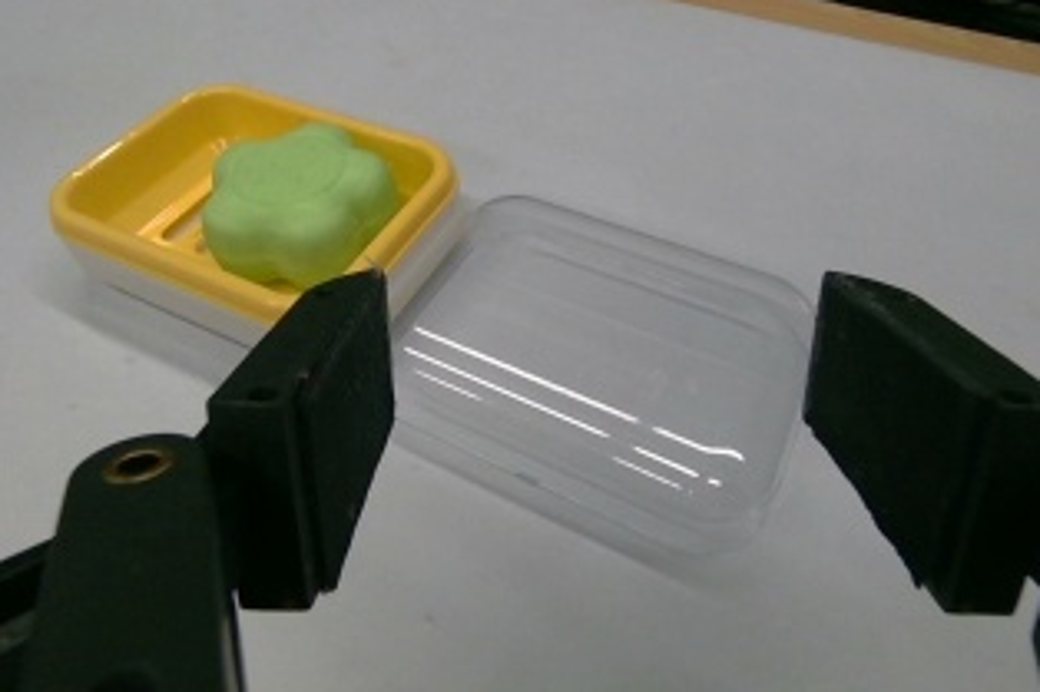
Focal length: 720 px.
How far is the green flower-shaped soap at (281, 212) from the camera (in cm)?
23.2
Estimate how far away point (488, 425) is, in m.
0.227
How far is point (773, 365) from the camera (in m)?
0.241
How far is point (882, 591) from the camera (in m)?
0.192
